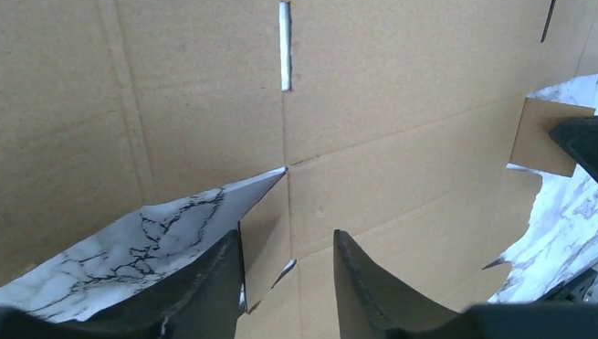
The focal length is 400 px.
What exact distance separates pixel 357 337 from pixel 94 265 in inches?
3.68

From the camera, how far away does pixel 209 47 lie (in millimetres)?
125

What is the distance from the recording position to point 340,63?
6.08 inches

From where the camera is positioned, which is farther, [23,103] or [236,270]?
[236,270]

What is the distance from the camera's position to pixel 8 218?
0.11m

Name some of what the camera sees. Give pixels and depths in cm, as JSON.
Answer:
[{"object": "sheet", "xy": [372, 75], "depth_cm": 16.6}]

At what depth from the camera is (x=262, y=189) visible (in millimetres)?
156

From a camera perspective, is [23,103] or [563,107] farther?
[563,107]

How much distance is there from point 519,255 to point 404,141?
23.2cm

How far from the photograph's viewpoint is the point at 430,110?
0.20 metres

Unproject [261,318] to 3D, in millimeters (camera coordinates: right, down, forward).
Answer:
(-18, 70, 184)

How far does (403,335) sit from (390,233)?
17.7cm

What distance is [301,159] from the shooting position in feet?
0.53

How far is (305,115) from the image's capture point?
15.4 cm

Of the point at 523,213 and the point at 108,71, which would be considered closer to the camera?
the point at 108,71

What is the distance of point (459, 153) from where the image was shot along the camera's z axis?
22.4 centimetres

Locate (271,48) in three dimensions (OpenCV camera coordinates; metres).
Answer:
(-0.009, -0.041, 0.137)

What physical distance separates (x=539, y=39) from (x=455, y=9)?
0.273ft
